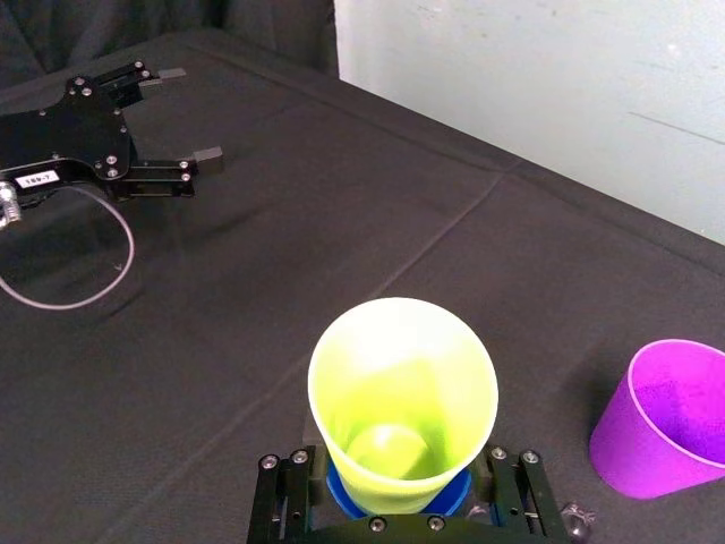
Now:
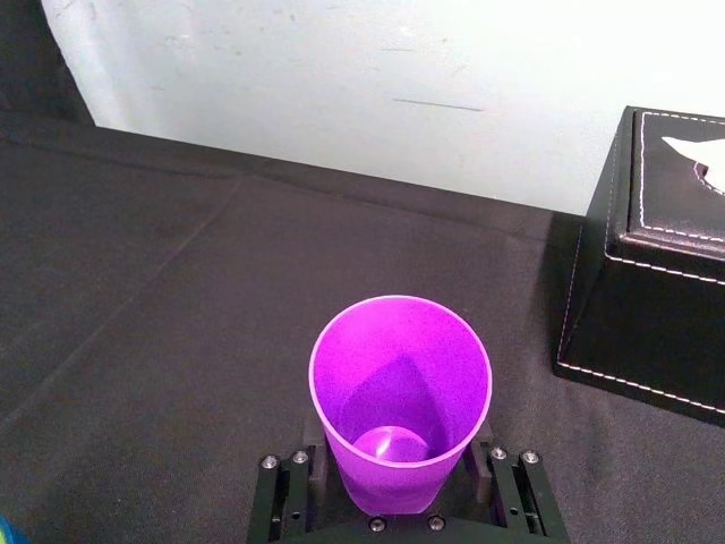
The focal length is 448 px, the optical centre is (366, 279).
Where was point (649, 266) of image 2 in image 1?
out of view
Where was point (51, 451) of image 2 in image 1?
hidden
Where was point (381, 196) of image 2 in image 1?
[627, 222]
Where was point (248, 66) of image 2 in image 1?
[489, 49]
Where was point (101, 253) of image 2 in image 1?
[388, 213]
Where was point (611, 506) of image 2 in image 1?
out of view
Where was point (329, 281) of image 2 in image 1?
[578, 289]
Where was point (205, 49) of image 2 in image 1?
[453, 25]
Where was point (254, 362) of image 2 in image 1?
[517, 339]
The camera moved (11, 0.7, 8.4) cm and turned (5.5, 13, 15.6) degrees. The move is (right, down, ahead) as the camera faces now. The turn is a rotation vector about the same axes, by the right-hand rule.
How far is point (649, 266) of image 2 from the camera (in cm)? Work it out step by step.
Same point in image 1: out of view, so can't triangulate
Estimated depth ≈ 17.1 cm
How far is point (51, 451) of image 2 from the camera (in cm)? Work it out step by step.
Same point in image 1: hidden, so can't triangulate
Estimated depth ≈ 21.7 cm
